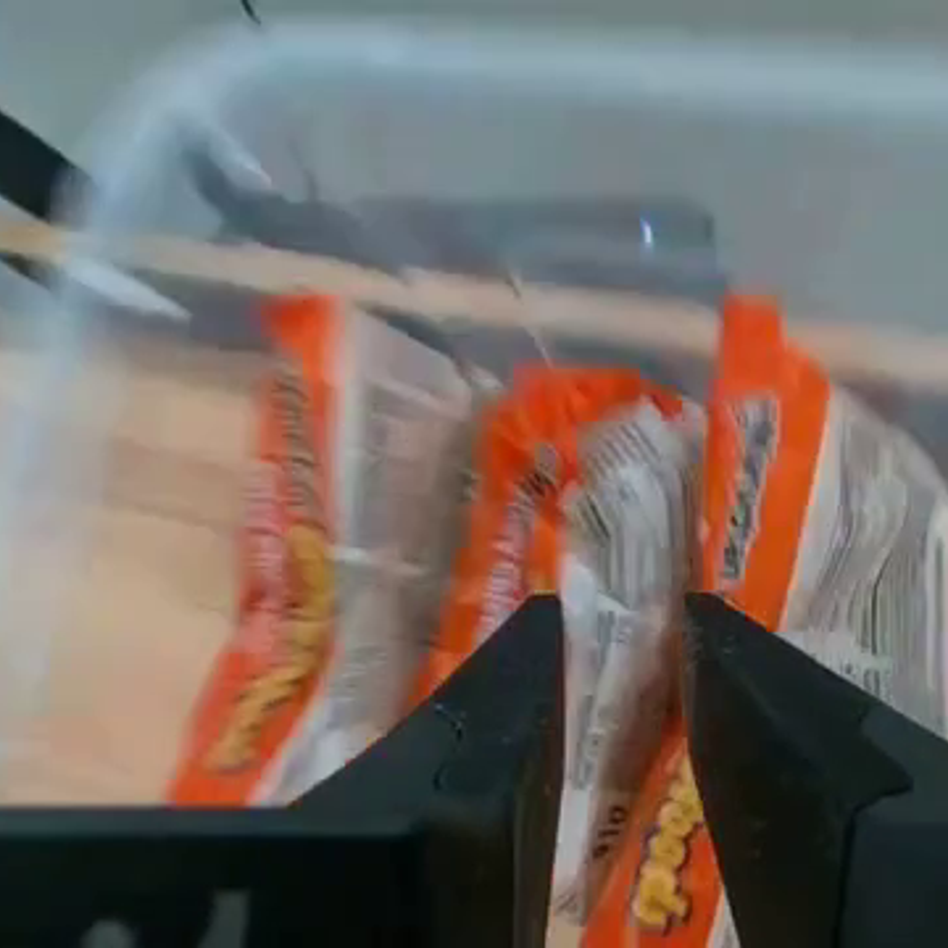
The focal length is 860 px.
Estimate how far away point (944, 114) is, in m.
0.30
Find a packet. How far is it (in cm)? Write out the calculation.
Position in the image: (364, 398)
Edge pixels: (241, 547), (427, 584)
Size in pixels = sqrt((427 - 241)**2 + (584 - 547)**2) = 190 px
True size ~ 4.1 cm
Distance = focal length * true size / size in pixels = 860 * 4.1 / 190 = 18.6 cm
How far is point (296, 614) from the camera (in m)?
0.18
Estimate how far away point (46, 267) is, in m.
0.36
